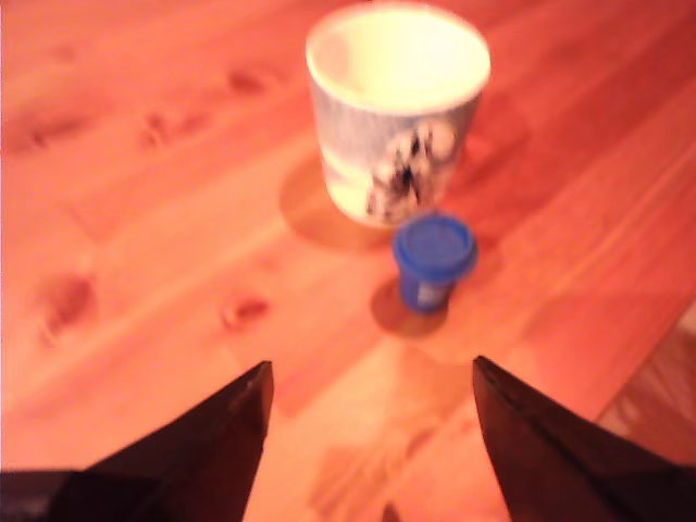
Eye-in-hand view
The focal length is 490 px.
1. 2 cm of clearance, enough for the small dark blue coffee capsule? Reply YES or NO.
NO.
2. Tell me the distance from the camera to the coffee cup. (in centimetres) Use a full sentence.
The camera sees the coffee cup at a depth of 20.1 cm.
